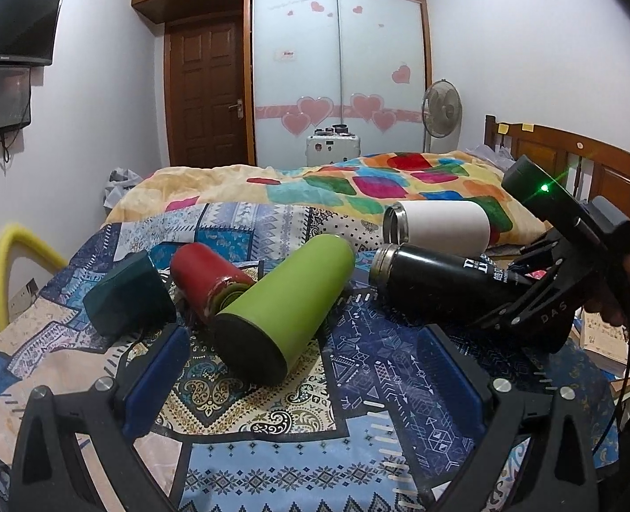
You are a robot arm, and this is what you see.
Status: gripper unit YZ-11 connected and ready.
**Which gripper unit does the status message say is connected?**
The connected gripper unit is YZ-11.

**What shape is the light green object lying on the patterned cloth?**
A long cylinder

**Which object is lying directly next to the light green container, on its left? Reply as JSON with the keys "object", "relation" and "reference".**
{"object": "red container", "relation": "next to", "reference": "light green container"}

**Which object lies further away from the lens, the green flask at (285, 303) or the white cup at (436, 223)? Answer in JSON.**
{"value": "white cup"}

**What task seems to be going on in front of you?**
Handling bottles on a bed with grippers

